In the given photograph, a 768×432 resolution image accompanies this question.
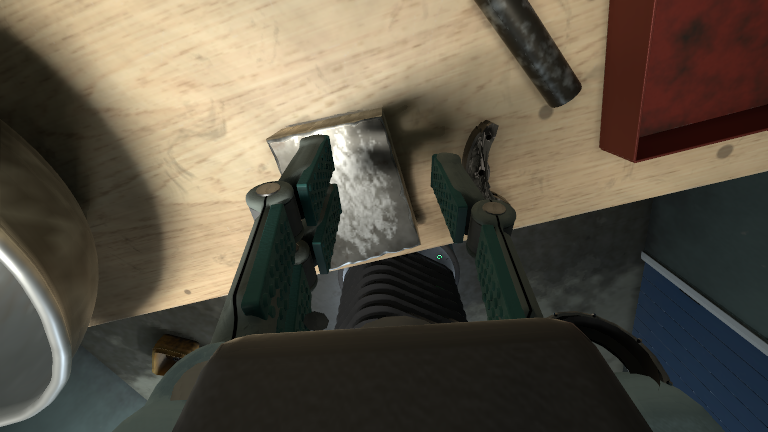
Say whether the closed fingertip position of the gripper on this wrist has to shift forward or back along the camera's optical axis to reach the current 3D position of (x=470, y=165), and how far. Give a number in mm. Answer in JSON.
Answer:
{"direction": "forward", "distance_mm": 101}

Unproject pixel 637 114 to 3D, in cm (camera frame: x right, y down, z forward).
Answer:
(17.2, -6.9, 19.3)

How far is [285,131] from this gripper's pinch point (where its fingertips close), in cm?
12.7

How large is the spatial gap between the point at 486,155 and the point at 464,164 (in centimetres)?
1.9

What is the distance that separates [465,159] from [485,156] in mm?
16

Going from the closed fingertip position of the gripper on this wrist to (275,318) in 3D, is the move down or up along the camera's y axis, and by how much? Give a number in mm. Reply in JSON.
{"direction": "down", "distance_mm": 35}

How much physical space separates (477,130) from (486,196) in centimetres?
5.7

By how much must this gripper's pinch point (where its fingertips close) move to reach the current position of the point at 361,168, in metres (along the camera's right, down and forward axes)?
(-0.017, -0.023, 0.078)

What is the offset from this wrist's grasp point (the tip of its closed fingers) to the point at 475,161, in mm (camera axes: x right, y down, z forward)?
(74, -33, 100)

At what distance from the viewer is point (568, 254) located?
4.579 feet

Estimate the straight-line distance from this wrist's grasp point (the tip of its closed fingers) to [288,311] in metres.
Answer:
0.068

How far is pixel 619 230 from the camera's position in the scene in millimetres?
1329

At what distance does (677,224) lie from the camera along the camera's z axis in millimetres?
1161

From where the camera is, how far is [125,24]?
202 mm

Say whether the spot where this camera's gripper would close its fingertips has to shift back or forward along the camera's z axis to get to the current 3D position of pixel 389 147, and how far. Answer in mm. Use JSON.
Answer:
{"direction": "forward", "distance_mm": 70}

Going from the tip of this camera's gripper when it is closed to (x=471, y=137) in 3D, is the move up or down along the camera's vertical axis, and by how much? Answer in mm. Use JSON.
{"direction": "up", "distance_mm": 52}

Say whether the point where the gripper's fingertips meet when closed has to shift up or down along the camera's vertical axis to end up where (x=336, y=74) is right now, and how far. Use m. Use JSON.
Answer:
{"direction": "up", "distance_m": 0.096}

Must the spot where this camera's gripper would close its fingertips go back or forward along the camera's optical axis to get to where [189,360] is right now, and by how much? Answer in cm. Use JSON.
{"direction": "back", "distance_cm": 8.6}

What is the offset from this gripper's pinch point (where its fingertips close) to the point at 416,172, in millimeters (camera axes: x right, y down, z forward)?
(29, -27, 121)

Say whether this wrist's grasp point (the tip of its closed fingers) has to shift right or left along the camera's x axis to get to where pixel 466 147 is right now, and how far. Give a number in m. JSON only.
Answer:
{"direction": "right", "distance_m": 0.068}
